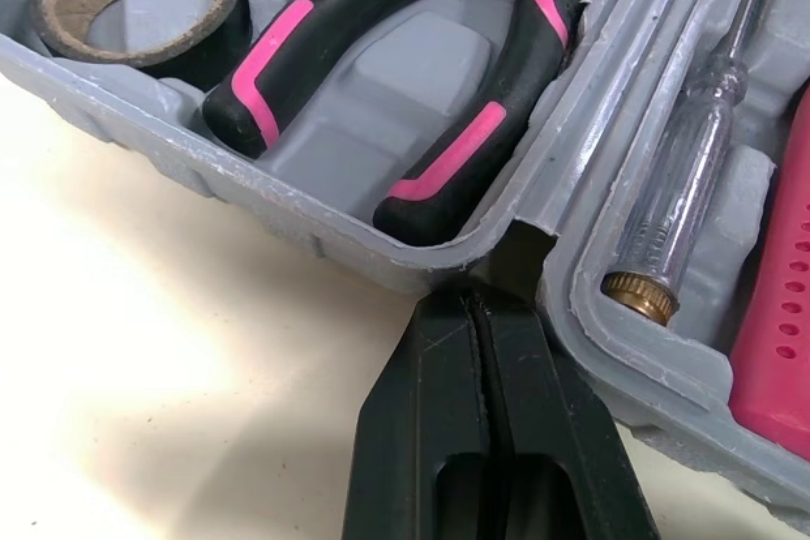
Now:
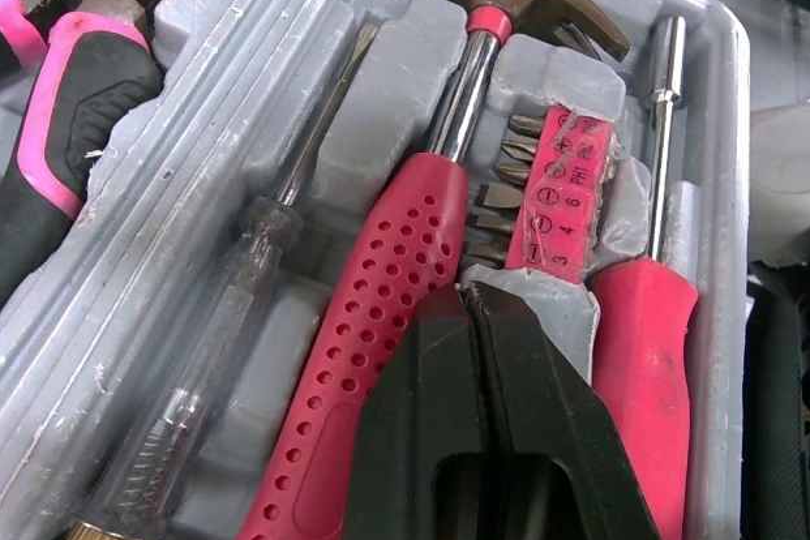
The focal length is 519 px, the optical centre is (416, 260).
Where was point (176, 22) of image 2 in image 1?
out of view
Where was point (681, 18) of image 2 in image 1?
out of view
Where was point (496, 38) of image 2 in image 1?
out of view
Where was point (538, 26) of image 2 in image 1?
out of view
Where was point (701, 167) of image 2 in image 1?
out of view
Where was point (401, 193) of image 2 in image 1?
out of view
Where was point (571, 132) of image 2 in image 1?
out of view
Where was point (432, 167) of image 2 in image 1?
out of view
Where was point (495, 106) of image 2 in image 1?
out of view
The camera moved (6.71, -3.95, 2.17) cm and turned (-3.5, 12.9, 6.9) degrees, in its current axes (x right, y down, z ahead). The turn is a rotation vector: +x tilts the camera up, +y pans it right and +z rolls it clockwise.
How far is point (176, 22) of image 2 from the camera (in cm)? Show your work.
Match in image 1: out of view, so can't triangulate
Estimated depth ≈ 10.7 cm
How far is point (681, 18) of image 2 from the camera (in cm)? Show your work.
Match in image 1: out of view, so can't triangulate
Estimated depth ≈ 15.2 cm
